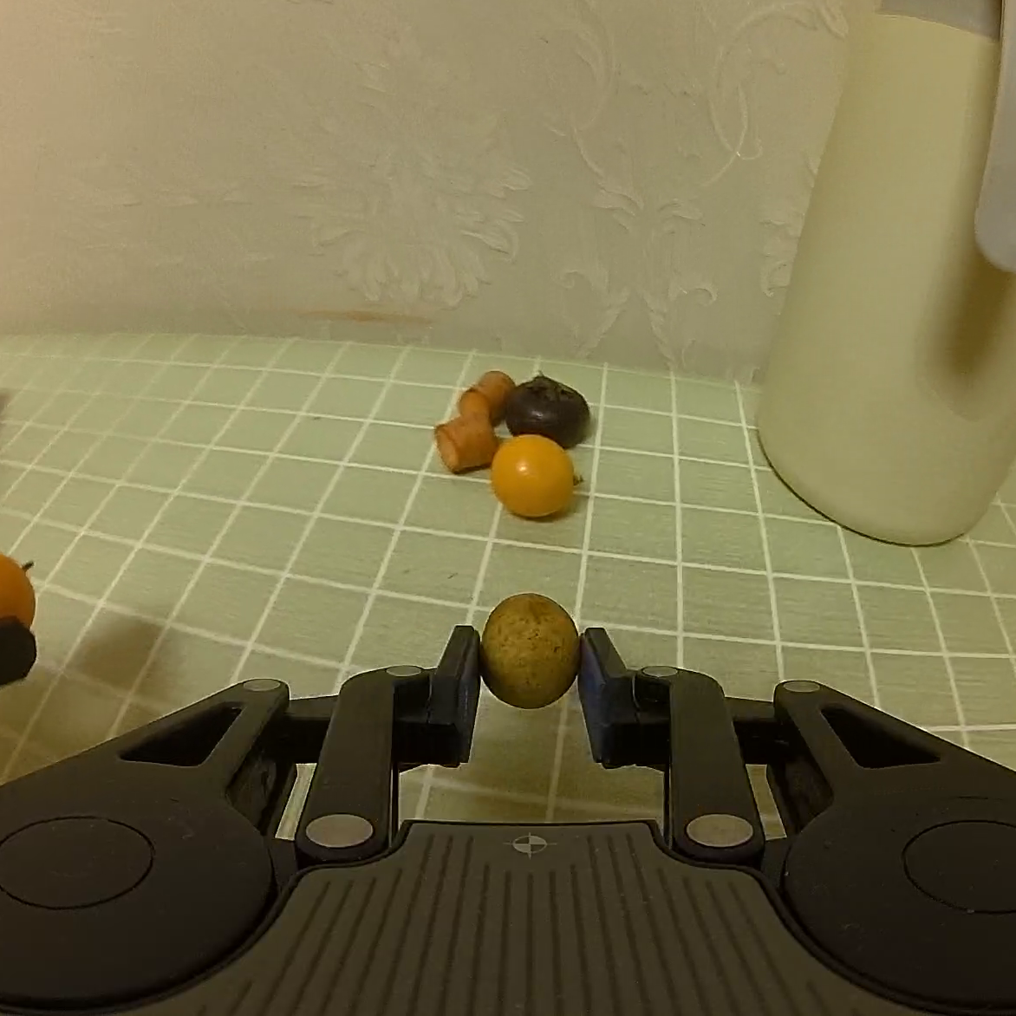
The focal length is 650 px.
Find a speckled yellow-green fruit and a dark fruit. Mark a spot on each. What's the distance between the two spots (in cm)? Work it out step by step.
Speckled yellow-green fruit: at (528, 654), depth ~ 12.7 cm
Dark fruit: at (547, 407), depth ~ 29.4 cm
Difference across the image ~ 7.0 cm
Depth difference = 29.4 - 12.7 = 16.7 cm
Total distance = sqrt(difference across the image**2 + depth difference**2) = sqrt(7.0**2 + 16.7**2) = 18.1 cm
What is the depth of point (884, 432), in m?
0.23
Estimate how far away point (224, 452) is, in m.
0.30
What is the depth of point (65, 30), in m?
0.26
